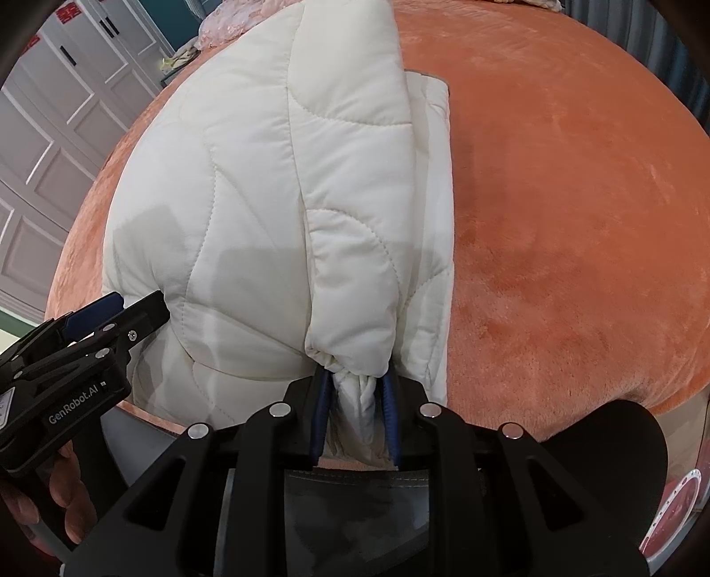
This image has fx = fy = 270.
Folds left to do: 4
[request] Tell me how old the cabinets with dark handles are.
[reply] Can't tell from the photo.
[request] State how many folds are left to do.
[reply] There are 4 folds left to do.
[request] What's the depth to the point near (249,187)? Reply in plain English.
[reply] Looking through the camera, the point near (249,187) is about 0.096 m away.
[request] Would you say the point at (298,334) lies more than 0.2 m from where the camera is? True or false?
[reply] false
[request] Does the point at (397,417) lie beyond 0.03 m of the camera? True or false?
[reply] true
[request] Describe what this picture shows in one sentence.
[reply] Black gripper jaws are holding a folded white quilted item on a plush orange surface.
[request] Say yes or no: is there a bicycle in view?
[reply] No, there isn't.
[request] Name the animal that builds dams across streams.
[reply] The beaver.
